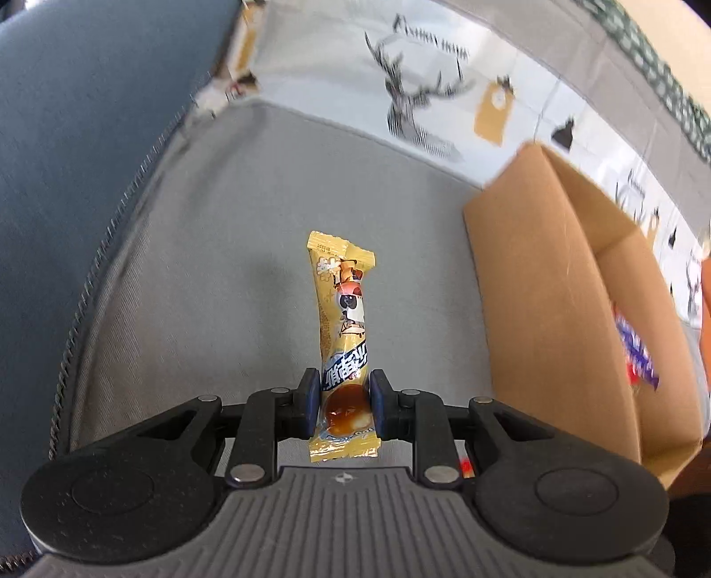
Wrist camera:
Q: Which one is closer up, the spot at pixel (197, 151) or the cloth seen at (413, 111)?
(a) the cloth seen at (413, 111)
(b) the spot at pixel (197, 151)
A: b
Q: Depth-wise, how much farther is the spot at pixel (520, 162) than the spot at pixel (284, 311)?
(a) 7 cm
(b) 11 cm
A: a
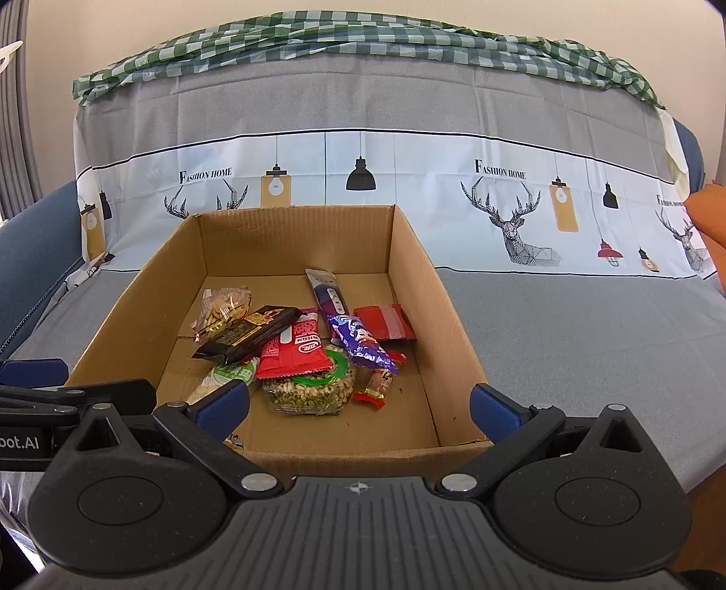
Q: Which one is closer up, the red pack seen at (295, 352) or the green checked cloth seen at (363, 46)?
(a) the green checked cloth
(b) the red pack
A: b
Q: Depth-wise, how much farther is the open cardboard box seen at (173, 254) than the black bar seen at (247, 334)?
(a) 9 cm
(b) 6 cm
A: b
